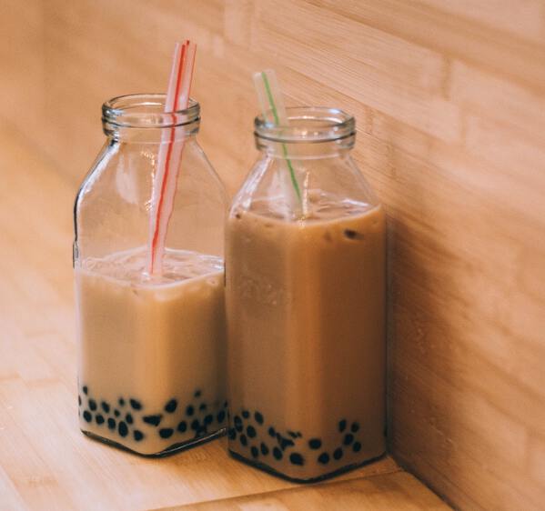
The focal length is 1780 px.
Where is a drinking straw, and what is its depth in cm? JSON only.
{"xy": [169, 155], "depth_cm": 88.3}
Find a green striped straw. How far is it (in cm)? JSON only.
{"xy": [276, 111], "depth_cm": 83.4}
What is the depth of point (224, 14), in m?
1.02
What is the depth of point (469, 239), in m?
0.81
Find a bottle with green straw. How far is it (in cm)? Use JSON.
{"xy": [306, 296], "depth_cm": 83.1}
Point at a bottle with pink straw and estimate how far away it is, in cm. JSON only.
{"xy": [150, 277], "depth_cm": 88.2}
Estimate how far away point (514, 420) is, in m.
0.80
